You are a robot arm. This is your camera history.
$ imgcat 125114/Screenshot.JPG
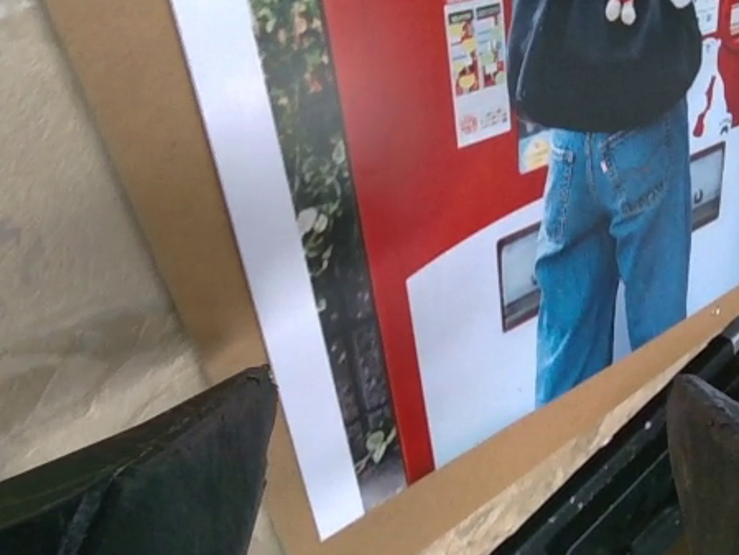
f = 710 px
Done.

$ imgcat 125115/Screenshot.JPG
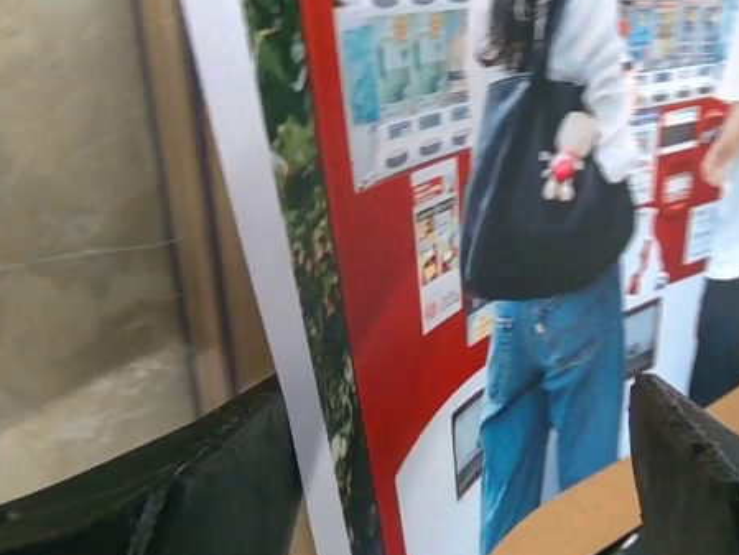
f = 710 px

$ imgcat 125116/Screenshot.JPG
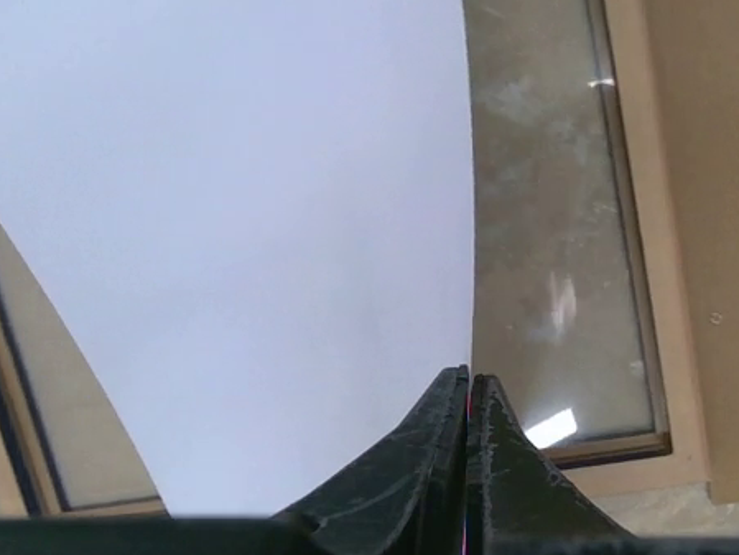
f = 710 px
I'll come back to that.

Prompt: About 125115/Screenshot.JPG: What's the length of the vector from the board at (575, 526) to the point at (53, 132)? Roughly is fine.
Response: 9 inches

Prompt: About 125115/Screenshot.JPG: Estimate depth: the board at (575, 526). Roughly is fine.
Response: 11 inches

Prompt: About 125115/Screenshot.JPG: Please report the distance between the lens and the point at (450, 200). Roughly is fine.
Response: 7 inches

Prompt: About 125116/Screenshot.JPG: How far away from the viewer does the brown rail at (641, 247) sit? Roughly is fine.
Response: 11 inches

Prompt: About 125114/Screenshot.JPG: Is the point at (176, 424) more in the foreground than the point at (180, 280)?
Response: yes

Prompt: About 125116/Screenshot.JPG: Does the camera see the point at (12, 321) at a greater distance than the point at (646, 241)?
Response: yes

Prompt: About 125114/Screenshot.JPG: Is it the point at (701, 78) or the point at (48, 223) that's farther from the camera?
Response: the point at (701, 78)

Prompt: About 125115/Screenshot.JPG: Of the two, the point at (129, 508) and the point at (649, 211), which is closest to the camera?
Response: the point at (129, 508)

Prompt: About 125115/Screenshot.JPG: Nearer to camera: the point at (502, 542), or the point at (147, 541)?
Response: the point at (147, 541)

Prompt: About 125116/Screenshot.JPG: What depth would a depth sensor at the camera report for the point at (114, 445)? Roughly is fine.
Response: 15 inches

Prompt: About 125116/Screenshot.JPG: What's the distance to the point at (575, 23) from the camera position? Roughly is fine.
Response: 11 inches

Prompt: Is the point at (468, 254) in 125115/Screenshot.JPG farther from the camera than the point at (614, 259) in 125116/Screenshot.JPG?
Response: no

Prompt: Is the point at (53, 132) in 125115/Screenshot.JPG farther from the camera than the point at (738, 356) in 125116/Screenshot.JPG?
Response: no

